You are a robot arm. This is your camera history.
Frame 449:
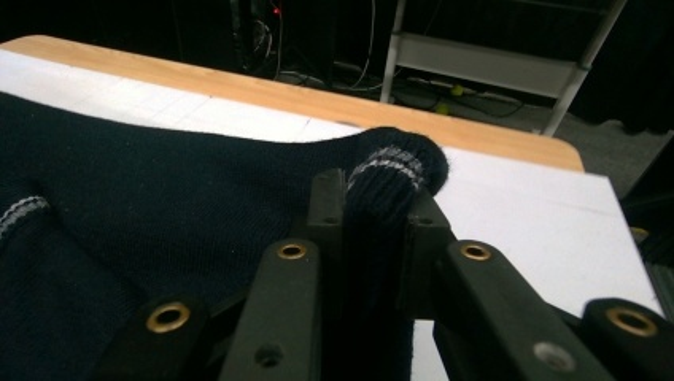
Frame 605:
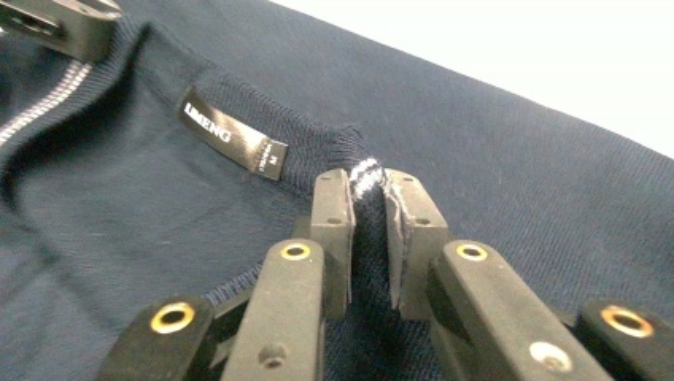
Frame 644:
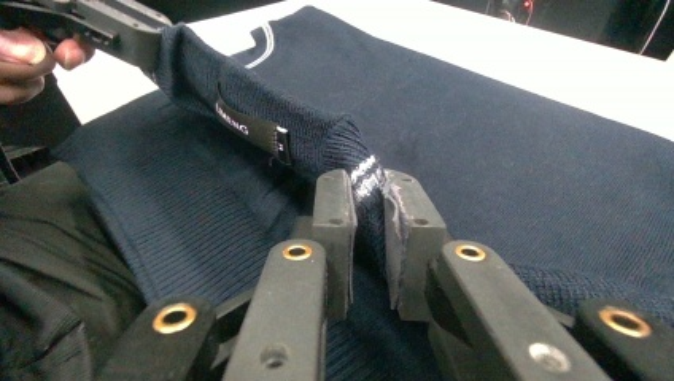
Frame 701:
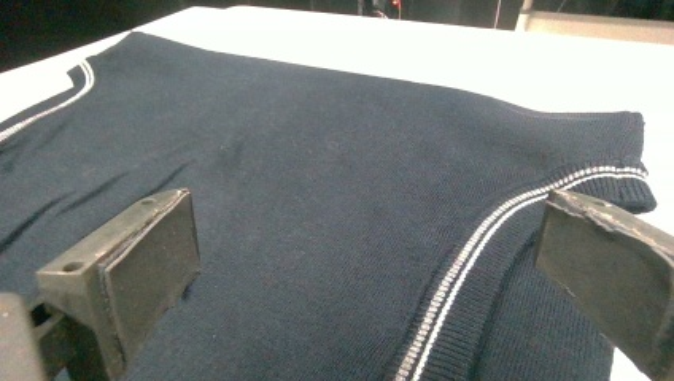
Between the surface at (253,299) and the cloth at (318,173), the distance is 0.09 m.
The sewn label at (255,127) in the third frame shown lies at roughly 0.18 m from the camera.
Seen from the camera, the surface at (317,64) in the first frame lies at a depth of 1.76 m.
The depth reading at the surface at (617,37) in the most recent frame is 1.34 m.
